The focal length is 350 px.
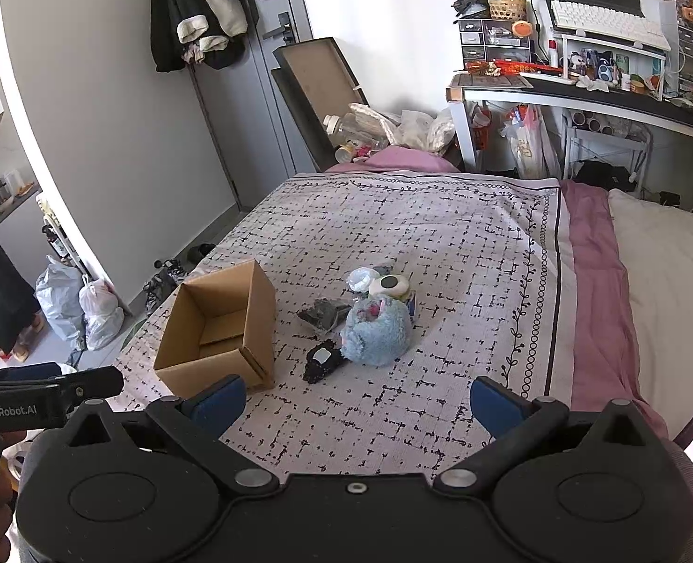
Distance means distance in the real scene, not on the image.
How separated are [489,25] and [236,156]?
4.911 ft

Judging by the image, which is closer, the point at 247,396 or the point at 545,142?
the point at 247,396

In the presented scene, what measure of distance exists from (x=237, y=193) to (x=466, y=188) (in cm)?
162.6

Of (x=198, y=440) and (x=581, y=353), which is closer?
(x=198, y=440)

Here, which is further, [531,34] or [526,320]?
[531,34]

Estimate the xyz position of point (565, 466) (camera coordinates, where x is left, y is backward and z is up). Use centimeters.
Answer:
(-4.2, -5.0, -3.5)

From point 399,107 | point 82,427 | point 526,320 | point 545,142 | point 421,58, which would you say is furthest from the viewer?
point 399,107

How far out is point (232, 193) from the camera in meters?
2.033

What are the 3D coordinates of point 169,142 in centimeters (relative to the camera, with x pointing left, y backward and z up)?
(93.1, -156.5, 73.6)

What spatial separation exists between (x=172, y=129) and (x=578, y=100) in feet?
5.860

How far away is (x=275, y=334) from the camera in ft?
1.852

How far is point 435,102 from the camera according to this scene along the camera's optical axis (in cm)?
118.8

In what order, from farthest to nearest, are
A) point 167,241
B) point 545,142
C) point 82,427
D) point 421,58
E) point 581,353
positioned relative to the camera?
point 167,241
point 421,58
point 545,142
point 581,353
point 82,427

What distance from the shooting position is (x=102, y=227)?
1323mm

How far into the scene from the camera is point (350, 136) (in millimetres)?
1140

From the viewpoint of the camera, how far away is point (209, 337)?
589 millimetres

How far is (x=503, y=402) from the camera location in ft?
0.316

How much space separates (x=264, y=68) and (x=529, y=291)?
151.1 cm

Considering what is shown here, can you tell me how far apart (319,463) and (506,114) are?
1.204m

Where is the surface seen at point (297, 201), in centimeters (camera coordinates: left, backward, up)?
(12.9, -90.4, 21.1)

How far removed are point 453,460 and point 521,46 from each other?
44.09 inches

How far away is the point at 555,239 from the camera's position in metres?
0.587

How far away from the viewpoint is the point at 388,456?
363 millimetres
